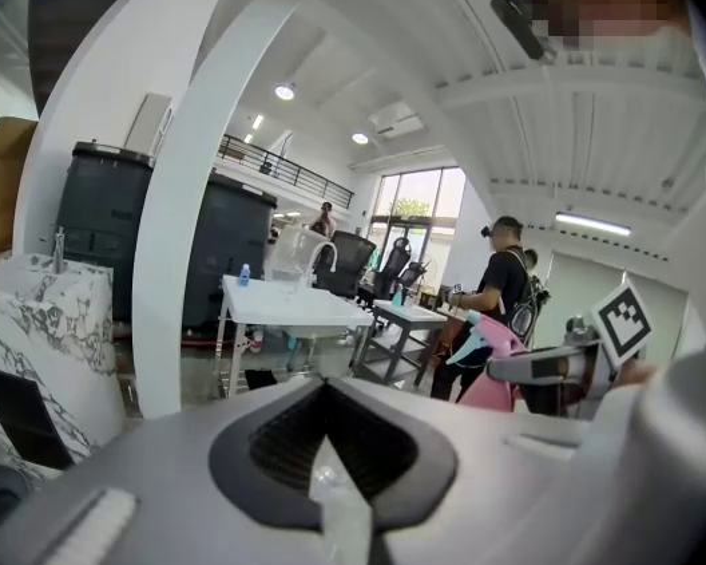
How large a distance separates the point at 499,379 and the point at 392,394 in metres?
0.196

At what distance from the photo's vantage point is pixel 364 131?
5530mm

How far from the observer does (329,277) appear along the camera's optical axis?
1.814m

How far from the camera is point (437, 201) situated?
17.787 feet

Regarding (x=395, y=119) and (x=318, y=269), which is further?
(x=395, y=119)

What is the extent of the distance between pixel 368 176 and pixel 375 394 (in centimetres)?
812.8

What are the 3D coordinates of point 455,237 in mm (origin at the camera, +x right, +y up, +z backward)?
(2602, 1123, -4841)

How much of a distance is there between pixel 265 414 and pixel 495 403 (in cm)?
25.4

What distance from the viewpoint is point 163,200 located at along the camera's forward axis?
52.5cm

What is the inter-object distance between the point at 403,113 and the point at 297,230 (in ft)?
17.260

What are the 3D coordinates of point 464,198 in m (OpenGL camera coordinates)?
(2.919, 2.137, -4.735)

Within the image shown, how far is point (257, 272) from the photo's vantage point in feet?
4.021

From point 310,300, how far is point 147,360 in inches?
33.98

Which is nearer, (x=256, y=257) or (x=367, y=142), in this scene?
(x=256, y=257)

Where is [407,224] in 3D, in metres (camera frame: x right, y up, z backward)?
(1.705, 1.805, -6.117)

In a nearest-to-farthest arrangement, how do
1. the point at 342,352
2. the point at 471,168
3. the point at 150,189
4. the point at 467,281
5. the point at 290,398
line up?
the point at 290,398 → the point at 150,189 → the point at 342,352 → the point at 471,168 → the point at 467,281

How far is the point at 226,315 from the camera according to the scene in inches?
37.21

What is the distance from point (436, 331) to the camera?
1.967 m

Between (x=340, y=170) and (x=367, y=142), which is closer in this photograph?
(x=367, y=142)

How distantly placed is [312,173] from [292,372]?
6.679 m

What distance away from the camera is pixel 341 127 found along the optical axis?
220.09 inches

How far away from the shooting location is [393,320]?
1590 millimetres

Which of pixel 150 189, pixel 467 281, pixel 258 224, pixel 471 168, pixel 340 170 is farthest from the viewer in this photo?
pixel 340 170
